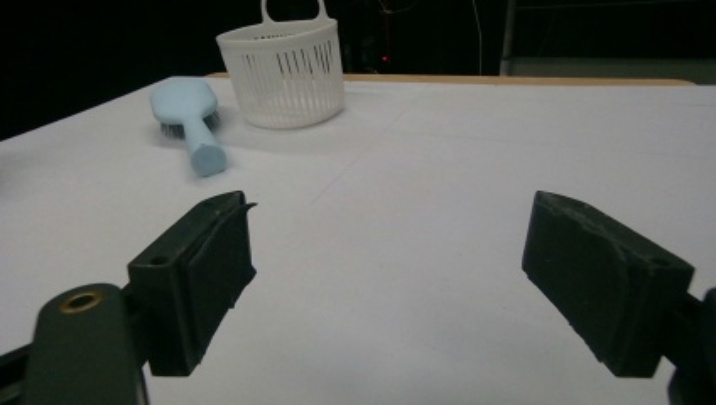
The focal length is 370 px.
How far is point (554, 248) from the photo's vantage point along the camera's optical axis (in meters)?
0.087

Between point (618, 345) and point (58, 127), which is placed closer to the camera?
point (618, 345)

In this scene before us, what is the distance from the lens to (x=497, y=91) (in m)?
0.422

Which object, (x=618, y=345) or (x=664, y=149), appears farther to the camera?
(x=664, y=149)

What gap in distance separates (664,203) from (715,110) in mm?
177

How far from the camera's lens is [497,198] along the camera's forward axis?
0.814 feet

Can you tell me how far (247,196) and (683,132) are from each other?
353mm

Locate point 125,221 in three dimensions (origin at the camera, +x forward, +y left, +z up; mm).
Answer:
(284, 180, -15)

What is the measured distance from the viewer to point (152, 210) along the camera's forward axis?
0.961 ft

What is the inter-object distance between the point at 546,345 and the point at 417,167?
16.9cm

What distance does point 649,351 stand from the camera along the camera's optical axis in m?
0.068

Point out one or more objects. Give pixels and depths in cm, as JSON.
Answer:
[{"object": "basket", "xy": [284, 71], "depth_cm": 35.6}, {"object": "hairbrush", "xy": [189, 115], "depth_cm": 38.5}]

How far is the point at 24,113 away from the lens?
3.208 feet

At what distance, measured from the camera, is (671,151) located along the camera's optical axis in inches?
10.76

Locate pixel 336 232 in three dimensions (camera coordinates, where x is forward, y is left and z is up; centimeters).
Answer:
(24.0, 1.3, -1.9)

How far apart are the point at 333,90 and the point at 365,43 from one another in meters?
1.689

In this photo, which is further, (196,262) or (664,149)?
(664,149)

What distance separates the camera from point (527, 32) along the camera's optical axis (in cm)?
149.7
